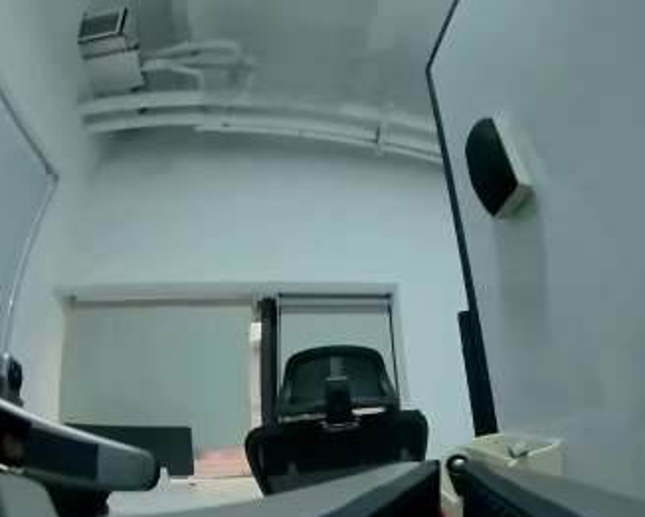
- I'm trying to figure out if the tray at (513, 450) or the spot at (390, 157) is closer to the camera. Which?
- the tray at (513, 450)
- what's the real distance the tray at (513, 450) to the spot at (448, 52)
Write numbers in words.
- sixty-four centimetres
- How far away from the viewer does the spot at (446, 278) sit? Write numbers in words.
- one hundred ninety-two centimetres
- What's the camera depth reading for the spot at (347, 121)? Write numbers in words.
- two hundred nine centimetres
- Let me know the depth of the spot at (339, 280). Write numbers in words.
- one hundred eighty-nine centimetres
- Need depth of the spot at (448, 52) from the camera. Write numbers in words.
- forty-nine centimetres
